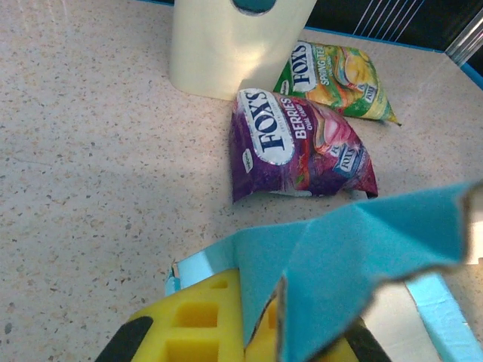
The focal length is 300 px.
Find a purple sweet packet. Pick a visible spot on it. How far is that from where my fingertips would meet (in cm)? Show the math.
Where the fingertips would meet: at (245, 288), depth ≈ 9.3 cm
Purple sweet packet: at (294, 147), depth ≈ 25.1 cm
Forward = object depth - fingertip depth = 25.1 - 9.3 = 15.8 cm
Right of the fingertips ≈ 4.4 cm
Down from the fingertips ≈ -6.2 cm
Total distance = sqrt(forward^2 + right^2 + down^2) = sqrt(15.8^2 + 4.4^2 + (-6.2)^2) = 17.5 cm
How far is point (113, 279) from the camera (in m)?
0.19
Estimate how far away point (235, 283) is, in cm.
8.0
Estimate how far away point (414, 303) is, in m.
0.21
